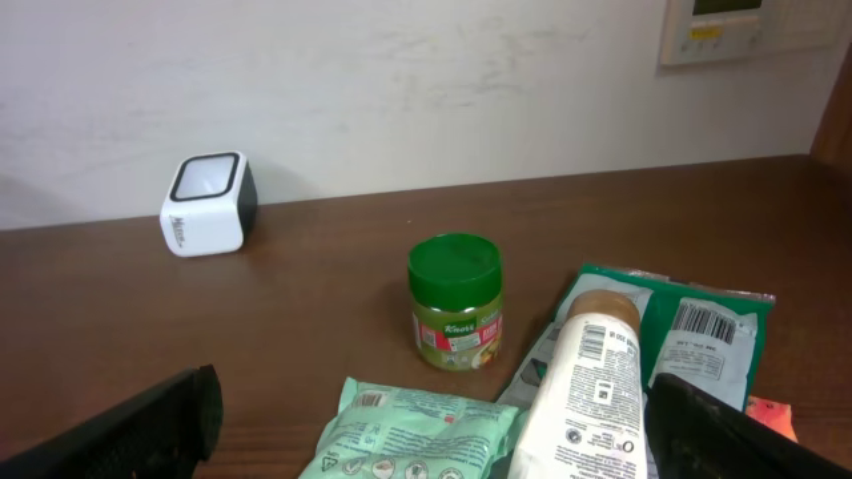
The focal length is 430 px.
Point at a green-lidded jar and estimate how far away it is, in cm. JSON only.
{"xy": [454, 261], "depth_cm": 29.5}
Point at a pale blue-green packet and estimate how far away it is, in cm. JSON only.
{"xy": [404, 433], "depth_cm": 24.2}
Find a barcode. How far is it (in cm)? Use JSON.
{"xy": [699, 319], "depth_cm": 29.9}
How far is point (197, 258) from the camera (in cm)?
50.6
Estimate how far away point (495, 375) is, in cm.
31.4
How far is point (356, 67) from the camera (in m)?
0.548
